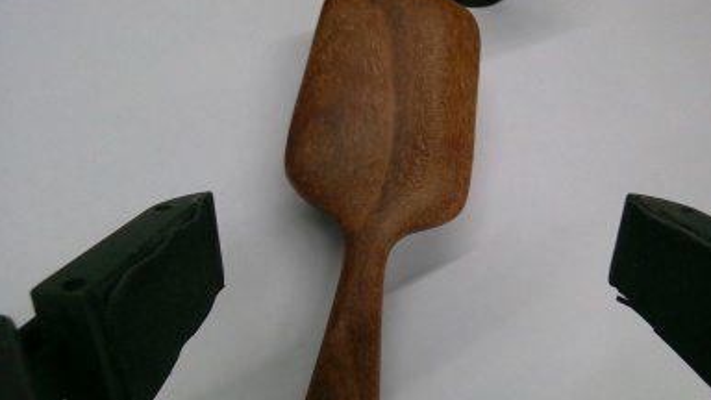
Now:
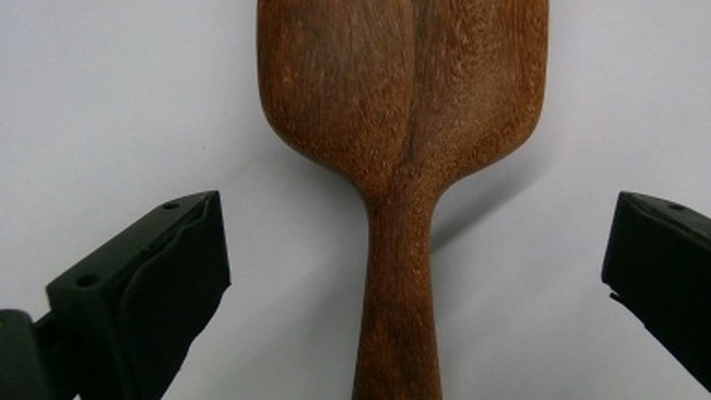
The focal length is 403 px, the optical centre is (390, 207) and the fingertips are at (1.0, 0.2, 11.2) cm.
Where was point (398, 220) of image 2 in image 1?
[366, 249]
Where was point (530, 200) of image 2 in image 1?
[458, 269]
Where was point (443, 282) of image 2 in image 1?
[389, 319]
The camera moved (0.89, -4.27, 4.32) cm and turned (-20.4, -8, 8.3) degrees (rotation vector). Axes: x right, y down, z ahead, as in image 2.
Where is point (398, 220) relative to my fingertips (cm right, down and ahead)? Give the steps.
In image 1: (366, 249)
Lens distortion: small
Without the rotation = (366, 249) rotated by (20.4, 8, -8.3) degrees = (419, 102)
Shift in y = 102 - 220 = -118 px
Pixels from centre = 102 - 207 = -105 px
Depth = (focal length * move down - pixels from centre * move ahead) / shift = (403 * (-4.27) - (-105) * 4.32) / (-118) = (-1720.81 - (-453.6)) / (-118) = -1267.21 / (-118) = 10.7 cm
Right of the camera = (x - centre x) * depth / focal length = (398 - 390) * 10.7 / 403 = 0.2 cm
Down from the camera = (y - centre y) * depth / focal length = (220 - 207) * 10.7 / 403 = 0.3 cm
Offset = (right, down, depth) - fingertips = (0.2, 0.3, 10.7) - (1.0, 0.2, 11.2) = (-0.8, 0.1, -0.5) cm
Between the fingers? yes
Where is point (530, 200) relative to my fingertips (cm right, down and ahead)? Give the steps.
In image 1: (458, 269)
Lens distortion: small
Without the rotation = (458, 269) rotated by (20.4, 8, -8.3) degrees = (517, 108)
Shift in y = 108 - 200 = -92 px
Pixels from centre = 108 - 207 = -99 px
Depth = (focal length * move down - pixels from centre * move ahead) / shift = (403 * (-4.27) - (-99) * 4.32) / (-92) = (-1720.81 - (-427.68)) / (-92) = -1293.13 / (-92) = 14.1 cm
Right of the camera = (x - centre x) * depth / focal length = (530 - 390) * 14.1 / 403 = 4.9 cm
Down from the camera = (y - centre y) * depth / focal length = (200 - 207) * 14.1 / 403 = -0.2 cm
Offset = (right, down, depth) - fingertips = (4.9, -0.2, 14.1) - (1.0, 0.2, 11.2) = (3.9, -0.4, 2.9) cm
Between the fingers? no
